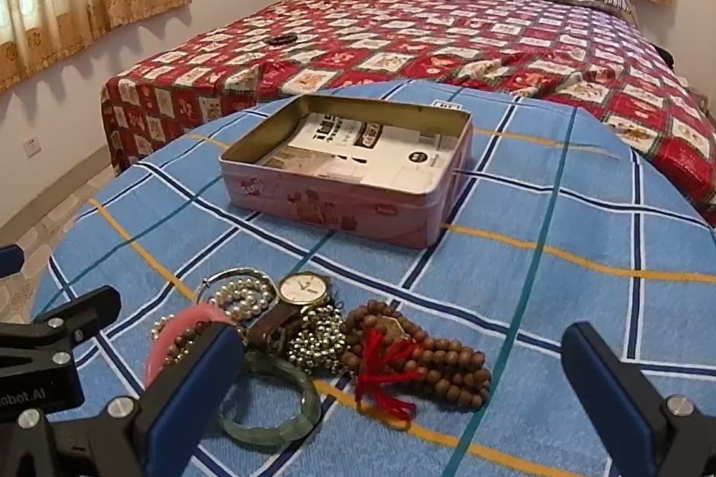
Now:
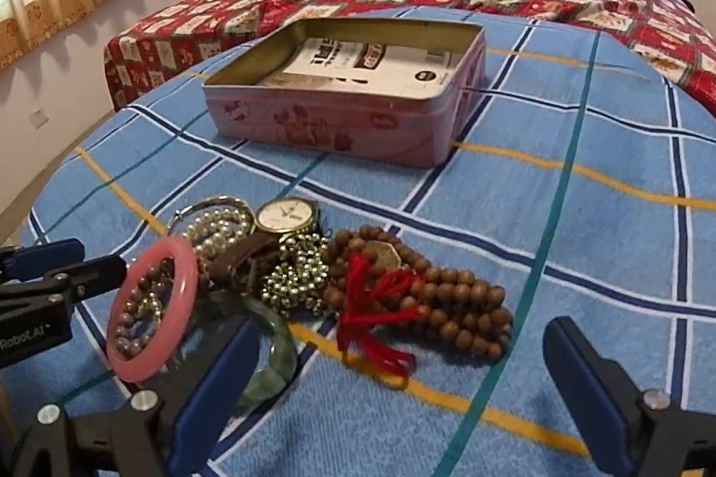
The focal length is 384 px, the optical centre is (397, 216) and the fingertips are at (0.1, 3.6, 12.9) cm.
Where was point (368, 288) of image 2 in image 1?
[380, 355]
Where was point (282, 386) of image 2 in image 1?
[309, 429]
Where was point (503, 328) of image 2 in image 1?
[483, 383]
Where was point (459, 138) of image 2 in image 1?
[448, 220]
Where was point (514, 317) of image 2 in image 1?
[492, 375]
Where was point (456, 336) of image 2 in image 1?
[447, 390]
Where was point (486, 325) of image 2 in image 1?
[470, 381]
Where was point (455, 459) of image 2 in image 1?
out of view
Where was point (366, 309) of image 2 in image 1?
[379, 370]
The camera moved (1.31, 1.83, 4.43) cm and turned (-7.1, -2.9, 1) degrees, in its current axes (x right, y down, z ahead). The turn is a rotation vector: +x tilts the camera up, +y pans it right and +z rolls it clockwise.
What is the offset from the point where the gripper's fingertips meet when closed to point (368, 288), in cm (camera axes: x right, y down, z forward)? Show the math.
In image 1: (380, 355)
Lens distortion: small
With the camera's turn undone = (380, 355) rotated by (7.1, 2.9, -1) degrees = (402, 303)
Parallax in x = 402 - 368 = 34 px
Pixels from centre = 402 - 397 = 5 px
Depth = (focal length · move right - pixels from centre · move ahead) / parallax = (384 · 1.31 - 5 · 4.43) / 34 = (503.04 - 22.15) / 34 = 480.89 / 34 = 14.1 cm
Right of the camera = (x - centre x) · depth / focal length = (368 - 397) · 14.1 / 384 = -1.1 cm
Down from the camera = (y - centre y) · depth / focal length = (288 - 216) · 14.1 / 384 = 2.6 cm
Offset = (right, down, depth) - fingertips = (-1.1, 2.6, 14.1) - (0.1, 3.6, 12.9) = (-1.2, -1.0, 1.2) cm
Would the fingertips close on that exact spot? maybe
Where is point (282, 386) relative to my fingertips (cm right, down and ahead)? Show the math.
In image 1: (309, 429)
Lens distortion: noticeable, but triangulation still works here
With the camera's turn undone = (309, 429) rotated by (7.1, 2.9, -1) degrees = (337, 370)
Parallax in x = 337 - 282 = 55 px
Pixels from centre = 337 - 397 = -60 px
Depth = (focal length · move right - pixels from centre · move ahead) / parallax = (384 · 1.31 - (-60) · 4.43) / 55 = (503.04 - (-265.8)) / 55 = 768.84 / 55 = 14.0 cm
Right of the camera ≈ -4.7 cm
Down from the camera ≈ 6.9 cm
Offset = (right, down, depth) - fingertips = (-4.7, 6.9, 14.0) - (0.1, 3.6, 12.9) = (-4.8, 3.3, 1.1) cm
Would the fingertips close on that exact spot? no
